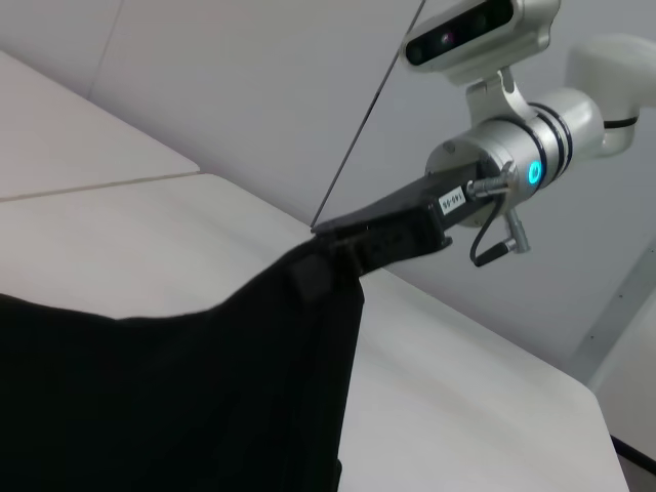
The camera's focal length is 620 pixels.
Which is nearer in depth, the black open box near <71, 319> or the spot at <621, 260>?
Not found.

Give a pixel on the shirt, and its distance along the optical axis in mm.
<186, 401>, 340 mm

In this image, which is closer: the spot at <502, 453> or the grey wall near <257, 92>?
spot at <502, 453>

